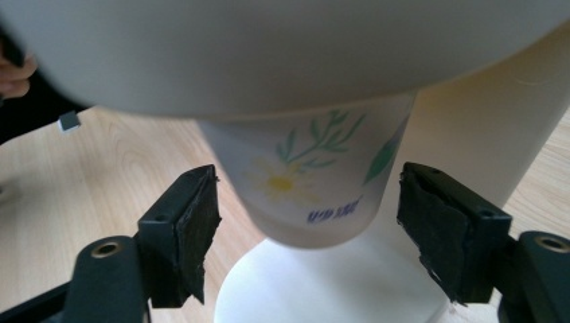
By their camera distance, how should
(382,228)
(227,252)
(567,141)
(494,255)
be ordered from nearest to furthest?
(494,255)
(382,228)
(227,252)
(567,141)

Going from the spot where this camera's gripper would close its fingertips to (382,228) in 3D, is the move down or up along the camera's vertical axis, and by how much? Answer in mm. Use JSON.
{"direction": "down", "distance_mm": 28}

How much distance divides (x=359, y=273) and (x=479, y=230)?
12.0 cm

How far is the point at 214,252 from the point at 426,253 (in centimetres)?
16.2

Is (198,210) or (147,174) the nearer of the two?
(198,210)

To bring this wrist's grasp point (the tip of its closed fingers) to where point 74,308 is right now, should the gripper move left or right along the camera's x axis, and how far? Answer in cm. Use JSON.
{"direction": "left", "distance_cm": 4.3}

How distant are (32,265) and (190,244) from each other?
0.232 metres

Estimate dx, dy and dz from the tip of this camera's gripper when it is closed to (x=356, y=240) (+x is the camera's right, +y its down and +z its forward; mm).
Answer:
(37, 41, 72)

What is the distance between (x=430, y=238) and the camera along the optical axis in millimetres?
79

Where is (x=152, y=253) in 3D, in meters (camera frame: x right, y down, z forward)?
(-0.030, 0.021, 0.065)

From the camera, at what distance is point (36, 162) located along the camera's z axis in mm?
319

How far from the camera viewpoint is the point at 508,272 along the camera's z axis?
0.061 meters

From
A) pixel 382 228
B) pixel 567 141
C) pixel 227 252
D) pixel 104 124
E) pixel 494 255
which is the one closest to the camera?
pixel 494 255

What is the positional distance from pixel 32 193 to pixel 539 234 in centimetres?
37.1

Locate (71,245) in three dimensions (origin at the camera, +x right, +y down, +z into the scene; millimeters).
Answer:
(-168, 66, 230)

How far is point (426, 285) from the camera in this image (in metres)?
0.153

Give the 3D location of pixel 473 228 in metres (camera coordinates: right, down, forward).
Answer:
(0.043, 0.015, 0.065)

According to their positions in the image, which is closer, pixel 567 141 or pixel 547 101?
pixel 547 101

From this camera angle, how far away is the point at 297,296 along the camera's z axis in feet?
0.556

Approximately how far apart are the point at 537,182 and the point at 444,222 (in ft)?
0.693

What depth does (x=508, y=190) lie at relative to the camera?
0.328 ft

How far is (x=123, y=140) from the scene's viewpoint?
329 mm

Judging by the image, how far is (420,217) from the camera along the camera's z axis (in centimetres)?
8.4

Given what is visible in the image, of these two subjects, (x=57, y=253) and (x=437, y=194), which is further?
(x=57, y=253)

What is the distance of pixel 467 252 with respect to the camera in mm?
66

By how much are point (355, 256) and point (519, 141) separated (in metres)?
0.117

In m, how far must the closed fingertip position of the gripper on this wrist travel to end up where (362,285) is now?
0.092
